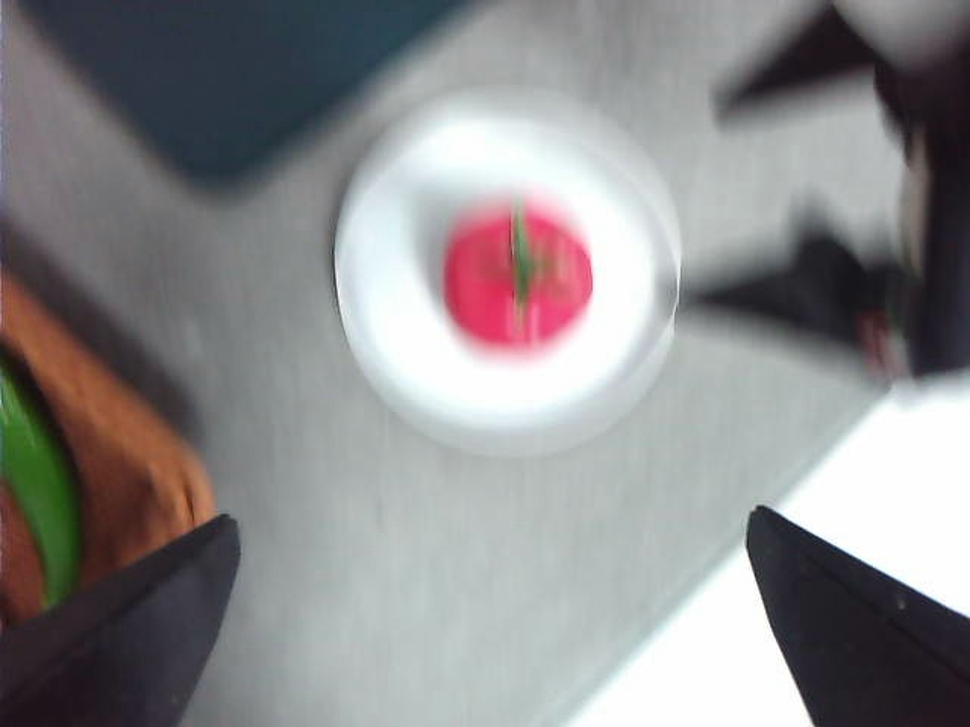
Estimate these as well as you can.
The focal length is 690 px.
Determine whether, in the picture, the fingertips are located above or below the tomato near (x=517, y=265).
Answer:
below
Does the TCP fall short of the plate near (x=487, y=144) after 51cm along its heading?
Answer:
nope
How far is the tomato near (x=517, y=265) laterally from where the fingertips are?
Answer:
right 1.0cm
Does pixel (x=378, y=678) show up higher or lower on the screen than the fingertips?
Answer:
lower
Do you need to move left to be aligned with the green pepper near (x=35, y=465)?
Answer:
yep
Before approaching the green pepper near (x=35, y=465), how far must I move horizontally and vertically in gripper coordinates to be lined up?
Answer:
left 21.4cm, down 8.5cm
